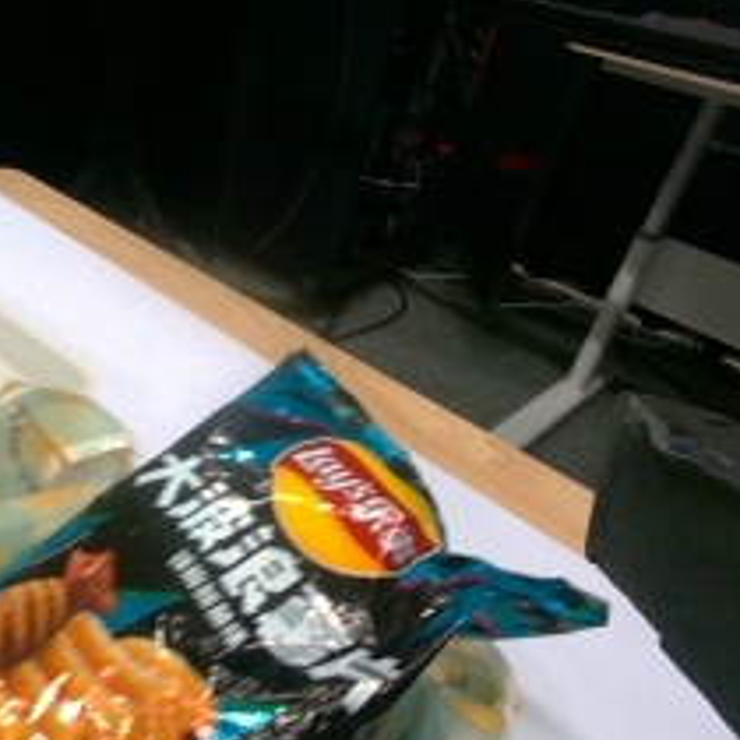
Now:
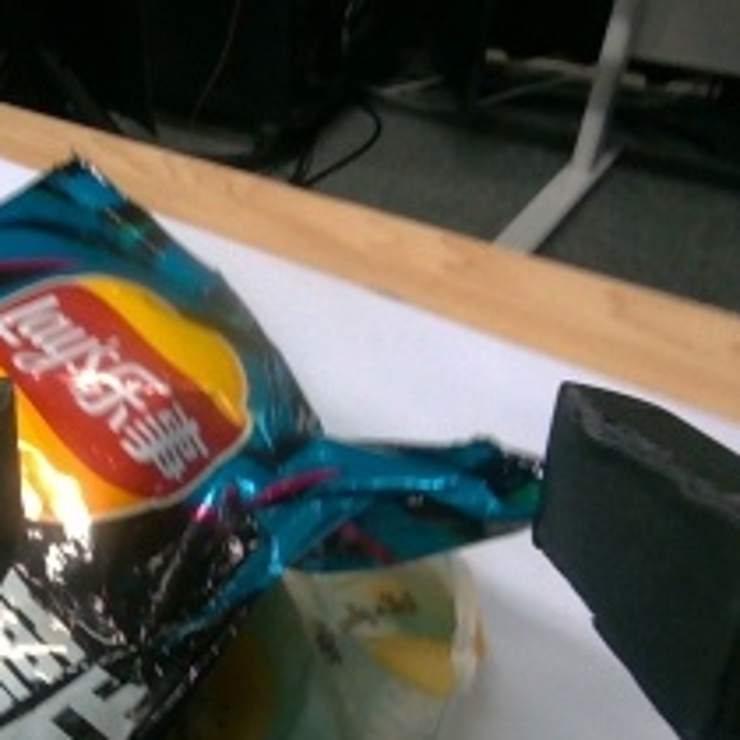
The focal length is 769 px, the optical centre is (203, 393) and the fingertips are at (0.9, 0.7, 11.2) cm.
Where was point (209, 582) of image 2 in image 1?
[420, 620]
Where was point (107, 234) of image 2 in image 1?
[331, 408]
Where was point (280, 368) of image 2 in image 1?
[443, 516]
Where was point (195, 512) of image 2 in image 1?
[411, 583]
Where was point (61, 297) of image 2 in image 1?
[333, 450]
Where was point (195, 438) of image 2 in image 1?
[411, 545]
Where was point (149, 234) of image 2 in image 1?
[358, 414]
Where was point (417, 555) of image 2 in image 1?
[510, 636]
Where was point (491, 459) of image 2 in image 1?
[563, 590]
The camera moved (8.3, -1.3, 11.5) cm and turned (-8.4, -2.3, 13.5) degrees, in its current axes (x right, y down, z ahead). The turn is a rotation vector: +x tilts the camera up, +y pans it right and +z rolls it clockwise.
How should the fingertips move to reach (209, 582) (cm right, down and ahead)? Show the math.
In image 1: (420, 620)
Lens distortion: small
With the camera's turn undone = (420, 620) rotated by (8.4, 2.3, -13.5) degrees = (481, 446)
Shift in x = 481 - 209 = 272 px
Pixels from centre = 481 - 203 = 278 px
Depth = (focal length * move right - pixels from centre * move ahead) / shift = (769 * 8.3 - 278 * 11.5) / 272 = (6382.7 - 3197) / 272 = 3185.7 / 272 = 11.7 cm
Right of the camera = (x - centre x) * depth / focal length = (209 - 203) * 11.7 / 769 = 0.1 cm
Down from the camera = (y - centre y) * depth / focal length = (582 - 393) * 11.7 / 769 = 2.9 cm
From the fingertips = (right, down, depth) - fingertips = (0.1, 2.9, 11.7) - (0.9, 0.7, 11.2) = (-0.8, 2.2, 0.5) cm
If I closed now, would that point be between the fingertips? no
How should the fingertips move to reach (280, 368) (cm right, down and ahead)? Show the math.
In image 1: (443, 516)
Lens distortion: small
With the camera's turn undone = (443, 516) rotated by (8.4, 2.3, -13.5) degrees = (484, 341)
Shift in x = 484 - 280 = 204 px
Pixels from centre = 484 - 203 = 281 px
Depth = (focal length * move right - pixels from centre * move ahead) / shift = (769 * 8.3 - 281 * 11.5) / 204 = (6382.7 - 3231.5) / 204 = 3151.2 / 204 = 15.4 cm
Right of the camera = (x - centre x) * depth / focal length = (280 - 203) * 15.4 / 769 = 1.5 cm
Down from the camera = (y - centre y) * depth / focal length = (368 - 393) * 15.4 / 769 = -0.5 cm
From the fingertips = (right, down, depth) - fingertips = (1.5, -0.5, 15.4) - (0.9, 0.7, 11.2) = (0.6, -1.2, 4.2) cm
If I closed now, would that point be between the fingertips? no
